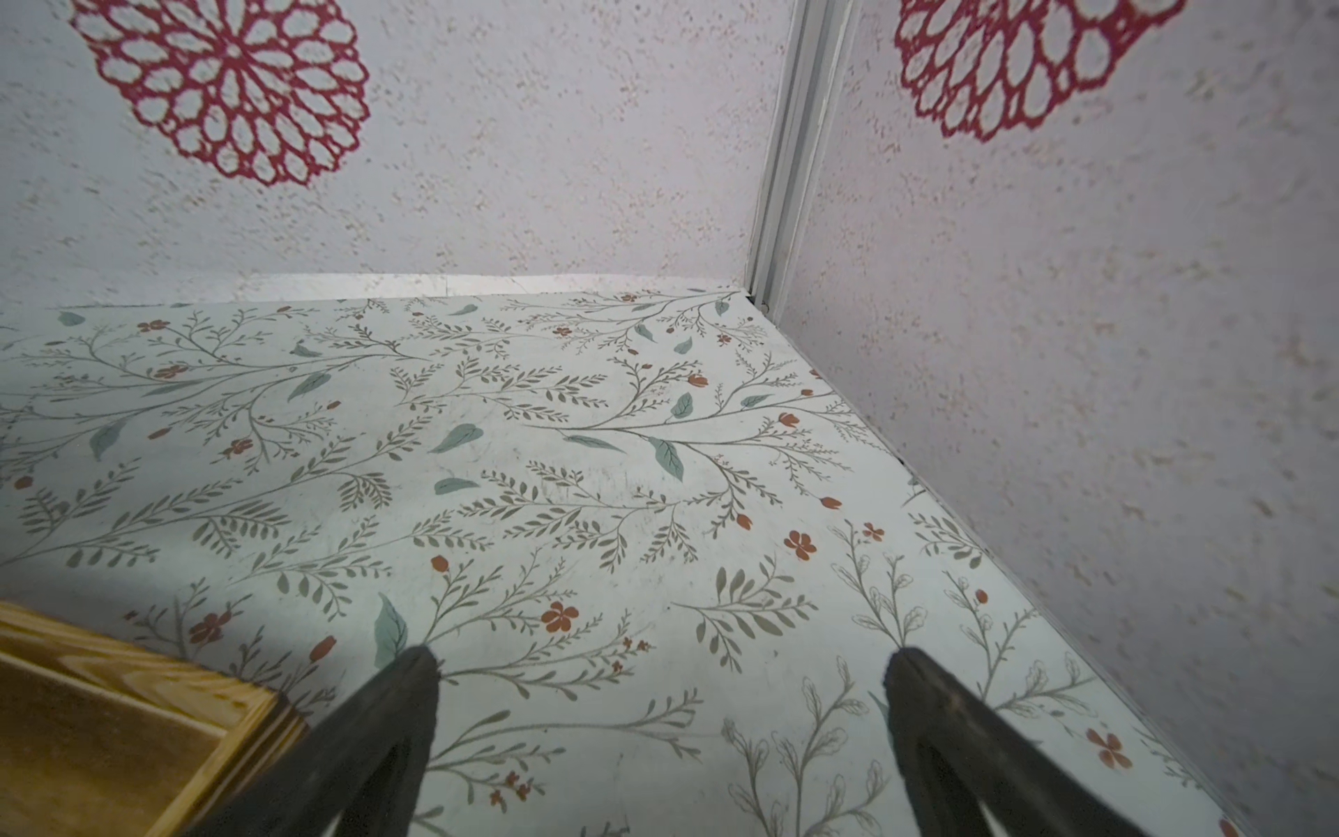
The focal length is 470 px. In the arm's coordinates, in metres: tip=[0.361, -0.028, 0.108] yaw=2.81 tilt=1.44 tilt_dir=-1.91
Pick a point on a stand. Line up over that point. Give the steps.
Stand: pixel (109, 696)
Spot straight below the gripper: below the image
Error right in the image ≈ -0.186 m
Error up in the image ≈ 0.030 m
Image right, in the arm's axes = (cos(yaw), sin(yaw)) = (cos(2.81), sin(2.81)) = (-0.946, 0.326)
Image up, in the arm's axes = (-sin(yaw), cos(yaw)) = (-0.326, -0.946)
Move = error right * image right + error up * image up = -0.186 * (-0.946, 0.326) + 0.030 * (-0.326, -0.946) = (0.166, -0.089) m
New position = tip + move = (0.361, -0.028) + (0.166, -0.089) = (0.527, -0.117) m
Length of the move = sqrt(0.166^2 + (-0.089)^2) = 0.188 m
Already lined up (within 0.02 m)? 0.188 >= 0.02, so no
